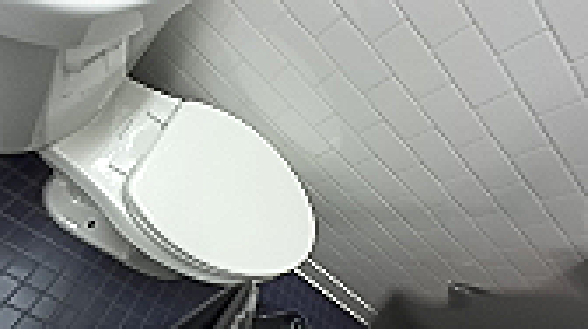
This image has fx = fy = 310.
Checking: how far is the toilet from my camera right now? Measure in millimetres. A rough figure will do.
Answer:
about 605 millimeters
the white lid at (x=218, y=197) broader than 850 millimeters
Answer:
no
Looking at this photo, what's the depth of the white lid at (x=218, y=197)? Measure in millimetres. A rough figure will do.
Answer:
about 666 millimeters
